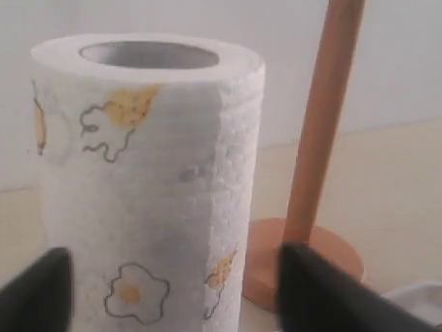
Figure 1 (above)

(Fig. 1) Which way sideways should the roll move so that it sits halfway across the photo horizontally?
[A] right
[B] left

[A] right

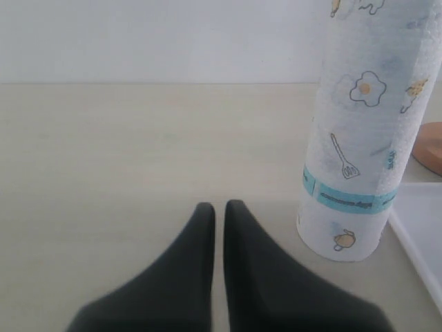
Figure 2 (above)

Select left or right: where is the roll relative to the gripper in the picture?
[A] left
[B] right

[B] right

